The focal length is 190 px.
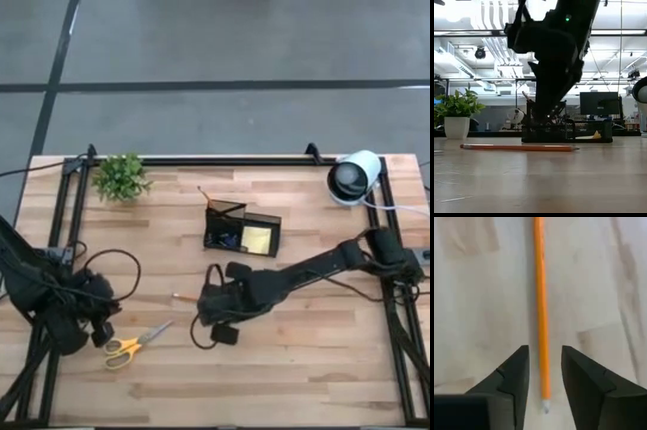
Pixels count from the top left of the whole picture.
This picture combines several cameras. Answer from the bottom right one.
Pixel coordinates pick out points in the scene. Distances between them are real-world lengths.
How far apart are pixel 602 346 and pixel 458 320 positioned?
0.117 metres

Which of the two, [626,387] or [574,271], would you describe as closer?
[626,387]

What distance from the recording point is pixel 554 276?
0.506 ft

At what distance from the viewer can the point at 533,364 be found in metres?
0.152

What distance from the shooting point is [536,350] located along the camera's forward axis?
152mm

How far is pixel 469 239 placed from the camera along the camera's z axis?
143 millimetres

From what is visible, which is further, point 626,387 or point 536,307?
point 536,307

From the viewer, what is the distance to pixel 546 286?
15.3 centimetres

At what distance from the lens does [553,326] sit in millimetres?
154

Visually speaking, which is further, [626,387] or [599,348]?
[599,348]

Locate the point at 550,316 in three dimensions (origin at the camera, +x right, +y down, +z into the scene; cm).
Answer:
(0.8, -0.5, 15.4)

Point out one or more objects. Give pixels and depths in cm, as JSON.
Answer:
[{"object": "long orange wooden pencil", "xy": [540, 306], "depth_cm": 15.0}]

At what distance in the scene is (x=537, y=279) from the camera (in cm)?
15.0

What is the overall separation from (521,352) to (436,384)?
8.9 cm

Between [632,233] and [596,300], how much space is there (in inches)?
2.55

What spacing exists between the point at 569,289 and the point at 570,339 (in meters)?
0.040

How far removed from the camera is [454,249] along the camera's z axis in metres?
0.141

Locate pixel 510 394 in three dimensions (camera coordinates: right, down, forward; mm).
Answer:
(-9, 21, 57)
